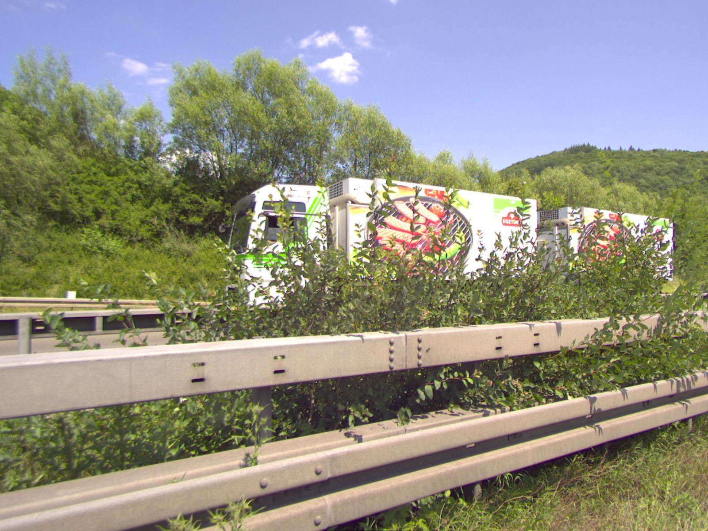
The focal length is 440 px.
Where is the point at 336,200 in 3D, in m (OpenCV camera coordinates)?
(-0.45, -1.63, 11.47)

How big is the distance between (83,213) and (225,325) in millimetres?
22588

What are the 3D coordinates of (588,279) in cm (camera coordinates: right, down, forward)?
(217, 13, 393)

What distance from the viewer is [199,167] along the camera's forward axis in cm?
2818

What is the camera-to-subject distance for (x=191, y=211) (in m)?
24.1

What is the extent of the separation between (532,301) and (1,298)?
17682 mm

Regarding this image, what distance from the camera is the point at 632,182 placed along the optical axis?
46.9 m

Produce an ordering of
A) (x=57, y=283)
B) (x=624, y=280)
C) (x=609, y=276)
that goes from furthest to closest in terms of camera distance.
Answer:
1. (x=57, y=283)
2. (x=609, y=276)
3. (x=624, y=280)

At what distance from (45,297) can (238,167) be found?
38.4 ft

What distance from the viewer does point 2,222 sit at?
59.0 ft

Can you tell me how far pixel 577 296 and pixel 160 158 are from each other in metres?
27.7

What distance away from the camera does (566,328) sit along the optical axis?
2819 mm

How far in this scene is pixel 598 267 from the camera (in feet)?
12.1

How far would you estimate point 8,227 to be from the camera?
20.0m

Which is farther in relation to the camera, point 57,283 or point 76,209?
point 76,209

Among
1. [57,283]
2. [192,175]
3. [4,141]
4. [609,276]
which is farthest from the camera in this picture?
[192,175]

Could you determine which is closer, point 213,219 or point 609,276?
point 609,276

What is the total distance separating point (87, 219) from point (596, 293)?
23.9 metres

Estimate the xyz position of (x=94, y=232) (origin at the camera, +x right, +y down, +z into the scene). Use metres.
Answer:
(-12.09, -1.46, 20.89)

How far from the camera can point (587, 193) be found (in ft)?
120

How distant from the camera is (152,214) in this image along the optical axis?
22.9 metres

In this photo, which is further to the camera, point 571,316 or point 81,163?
point 81,163

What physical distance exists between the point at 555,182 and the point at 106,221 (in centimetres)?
3369
